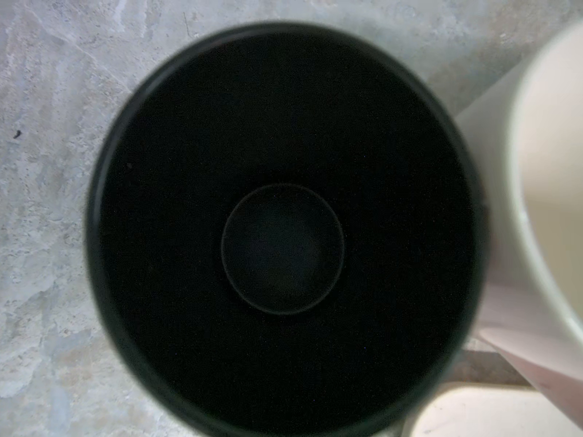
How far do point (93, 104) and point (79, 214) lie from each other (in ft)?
0.21

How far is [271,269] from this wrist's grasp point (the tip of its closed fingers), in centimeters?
5.2

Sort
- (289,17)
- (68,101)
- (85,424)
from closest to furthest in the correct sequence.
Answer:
(85,424), (68,101), (289,17)

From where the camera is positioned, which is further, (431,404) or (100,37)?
(100,37)

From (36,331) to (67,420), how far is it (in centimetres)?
4.6

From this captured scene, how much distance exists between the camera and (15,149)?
5.63 inches

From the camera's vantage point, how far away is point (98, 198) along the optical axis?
0.183 feet

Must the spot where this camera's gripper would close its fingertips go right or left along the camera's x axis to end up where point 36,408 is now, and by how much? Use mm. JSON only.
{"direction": "left", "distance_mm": 129}

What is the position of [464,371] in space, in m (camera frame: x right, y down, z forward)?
(0.096, 0.080, 0.137)

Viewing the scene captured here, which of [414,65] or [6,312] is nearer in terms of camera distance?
[6,312]

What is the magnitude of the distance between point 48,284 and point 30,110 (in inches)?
3.95

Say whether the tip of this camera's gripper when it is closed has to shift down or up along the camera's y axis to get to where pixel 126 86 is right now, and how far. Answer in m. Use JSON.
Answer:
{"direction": "up", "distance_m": 0.131}

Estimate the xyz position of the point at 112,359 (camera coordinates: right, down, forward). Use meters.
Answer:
(-0.096, 0.070, 0.127)

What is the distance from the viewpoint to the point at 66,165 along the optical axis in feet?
0.47

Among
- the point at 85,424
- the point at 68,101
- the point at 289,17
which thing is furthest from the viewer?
the point at 289,17

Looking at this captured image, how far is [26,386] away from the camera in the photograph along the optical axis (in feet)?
0.40

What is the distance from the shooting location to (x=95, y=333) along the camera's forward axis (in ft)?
0.42

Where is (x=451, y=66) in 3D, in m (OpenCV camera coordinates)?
(0.110, -0.097, 0.173)

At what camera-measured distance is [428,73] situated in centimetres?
17.1

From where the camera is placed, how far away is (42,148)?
0.474 ft

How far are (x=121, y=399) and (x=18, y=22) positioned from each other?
0.23 m

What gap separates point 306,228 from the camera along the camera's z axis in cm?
14.1

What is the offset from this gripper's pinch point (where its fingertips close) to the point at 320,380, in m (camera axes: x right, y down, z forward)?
(0.012, -0.006, -0.018)

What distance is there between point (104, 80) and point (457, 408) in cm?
27.4

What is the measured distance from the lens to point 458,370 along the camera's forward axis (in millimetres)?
137

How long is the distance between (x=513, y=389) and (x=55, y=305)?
0.831 ft

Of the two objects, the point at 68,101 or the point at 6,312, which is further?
the point at 68,101
